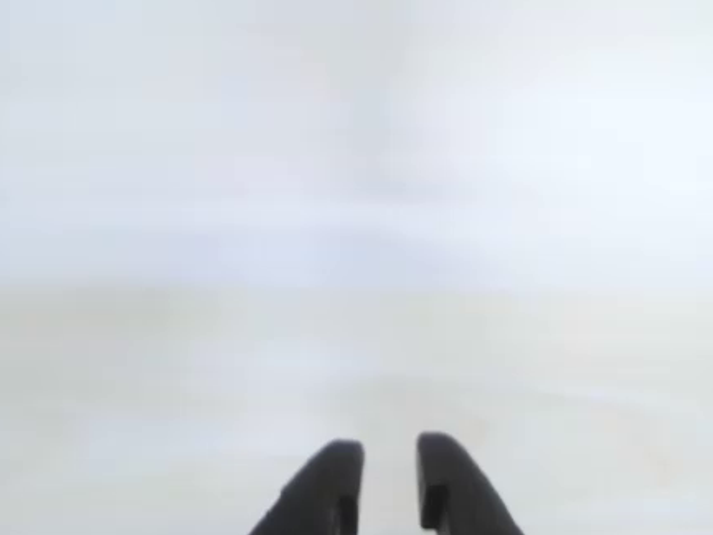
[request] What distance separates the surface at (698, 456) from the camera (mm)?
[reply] 185 mm
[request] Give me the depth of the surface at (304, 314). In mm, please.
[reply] 183 mm
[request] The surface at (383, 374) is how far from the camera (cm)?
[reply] 18.4 cm
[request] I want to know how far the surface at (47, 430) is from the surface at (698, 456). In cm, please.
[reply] 20.6 cm
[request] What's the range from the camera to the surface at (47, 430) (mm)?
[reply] 181 mm
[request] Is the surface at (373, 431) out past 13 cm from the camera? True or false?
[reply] true
